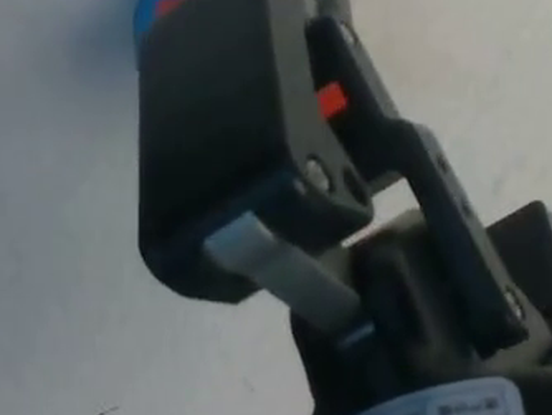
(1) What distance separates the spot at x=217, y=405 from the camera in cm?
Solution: 54
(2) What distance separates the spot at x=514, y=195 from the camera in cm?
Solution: 49
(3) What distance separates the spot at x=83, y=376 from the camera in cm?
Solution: 52
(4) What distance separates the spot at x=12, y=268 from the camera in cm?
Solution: 47
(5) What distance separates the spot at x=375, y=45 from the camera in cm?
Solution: 43
